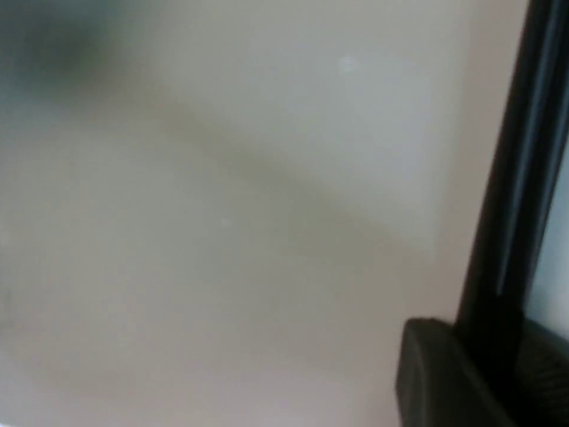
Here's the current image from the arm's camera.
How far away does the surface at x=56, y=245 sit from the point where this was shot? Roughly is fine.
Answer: Approximately 0.11 m.
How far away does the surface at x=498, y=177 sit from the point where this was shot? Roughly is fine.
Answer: Approximately 0.11 m.
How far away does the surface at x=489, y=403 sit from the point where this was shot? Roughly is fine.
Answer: Approximately 0.09 m.
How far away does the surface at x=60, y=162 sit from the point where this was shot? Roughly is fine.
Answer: Approximately 0.11 m.
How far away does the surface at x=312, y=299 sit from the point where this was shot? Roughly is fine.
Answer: Approximately 0.12 m.
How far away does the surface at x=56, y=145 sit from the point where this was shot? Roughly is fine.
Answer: Approximately 0.11 m.
